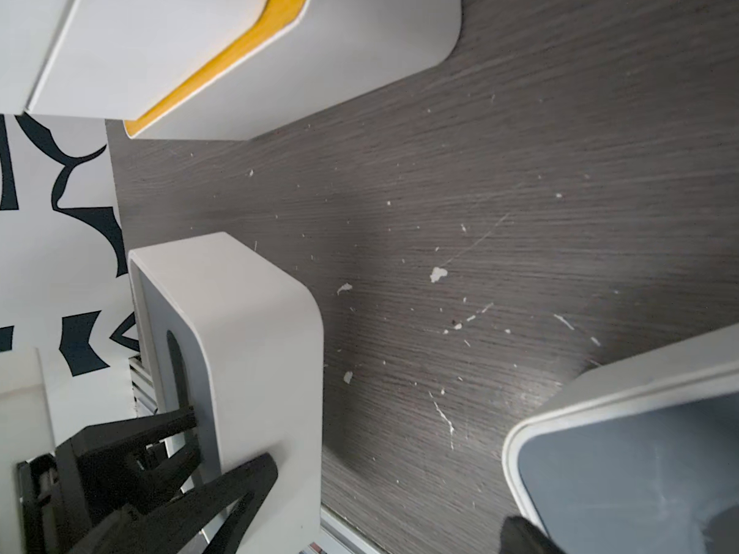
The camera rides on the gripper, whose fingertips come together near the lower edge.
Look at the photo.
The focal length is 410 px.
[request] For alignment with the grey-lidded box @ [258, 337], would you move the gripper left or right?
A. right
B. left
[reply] B
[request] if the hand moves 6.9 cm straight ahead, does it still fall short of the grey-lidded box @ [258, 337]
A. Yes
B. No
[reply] A
